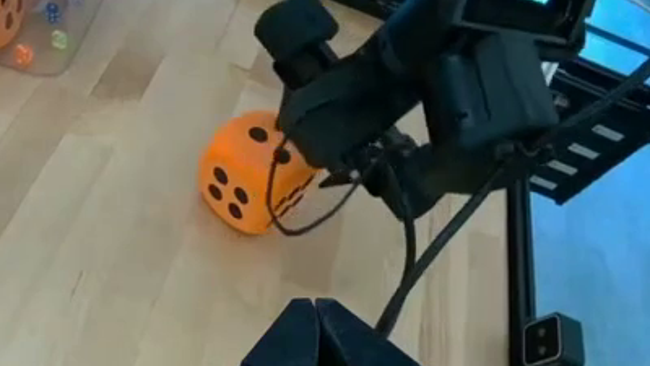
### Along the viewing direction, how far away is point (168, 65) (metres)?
0.560 metres

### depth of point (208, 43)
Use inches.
23.7 inches

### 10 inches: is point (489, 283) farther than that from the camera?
yes

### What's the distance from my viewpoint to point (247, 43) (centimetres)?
62.7 centimetres

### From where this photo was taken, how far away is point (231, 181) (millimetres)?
439 millimetres

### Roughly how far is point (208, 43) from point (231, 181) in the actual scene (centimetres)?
23.4 centimetres

